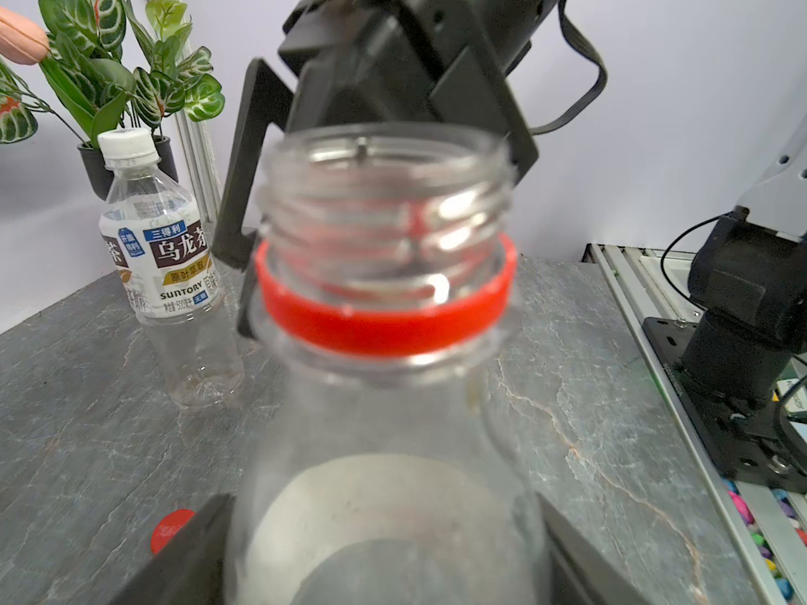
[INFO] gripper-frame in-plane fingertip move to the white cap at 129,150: 15.2 centimeters left, 6.1 centimeters up
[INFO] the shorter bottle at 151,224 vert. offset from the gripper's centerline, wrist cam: 1.9 centimeters up
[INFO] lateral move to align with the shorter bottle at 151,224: 14.4 centimeters left
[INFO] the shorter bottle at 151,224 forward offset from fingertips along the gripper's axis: 18.0 centimeters
